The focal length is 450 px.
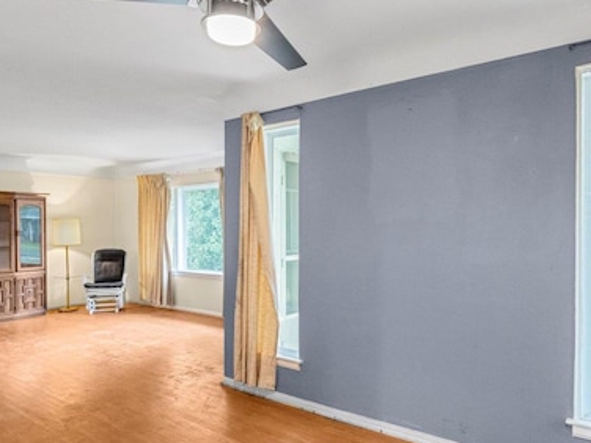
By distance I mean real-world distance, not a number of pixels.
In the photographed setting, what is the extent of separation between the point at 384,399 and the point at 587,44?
90.5 inches

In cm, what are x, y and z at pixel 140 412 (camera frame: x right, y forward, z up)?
(-108, 330, -135)

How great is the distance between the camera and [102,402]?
3496 millimetres

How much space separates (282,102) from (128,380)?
267 cm

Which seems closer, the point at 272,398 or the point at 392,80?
the point at 392,80

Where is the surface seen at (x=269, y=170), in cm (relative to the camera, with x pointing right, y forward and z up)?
(-19, 363, 40)

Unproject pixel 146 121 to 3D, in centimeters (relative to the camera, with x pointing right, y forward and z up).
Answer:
(-149, 479, 101)

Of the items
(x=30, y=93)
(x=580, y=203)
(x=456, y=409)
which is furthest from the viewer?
(x=30, y=93)

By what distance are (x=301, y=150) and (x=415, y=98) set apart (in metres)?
0.95

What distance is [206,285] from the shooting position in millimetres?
6957

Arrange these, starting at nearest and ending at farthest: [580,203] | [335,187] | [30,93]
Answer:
[580,203]
[335,187]
[30,93]

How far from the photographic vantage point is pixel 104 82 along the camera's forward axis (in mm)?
3549

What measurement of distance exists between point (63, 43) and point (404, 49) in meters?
2.03

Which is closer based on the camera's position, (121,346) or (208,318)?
(121,346)

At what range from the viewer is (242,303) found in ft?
11.8

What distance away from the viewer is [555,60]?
2.20m

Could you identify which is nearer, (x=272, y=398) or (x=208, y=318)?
(x=272, y=398)

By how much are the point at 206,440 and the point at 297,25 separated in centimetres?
250

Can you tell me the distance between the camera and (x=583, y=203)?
2.13 metres

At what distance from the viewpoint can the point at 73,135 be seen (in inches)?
218

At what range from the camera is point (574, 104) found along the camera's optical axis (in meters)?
2.14

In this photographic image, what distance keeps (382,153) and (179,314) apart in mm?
5023

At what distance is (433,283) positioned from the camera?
2.63 metres
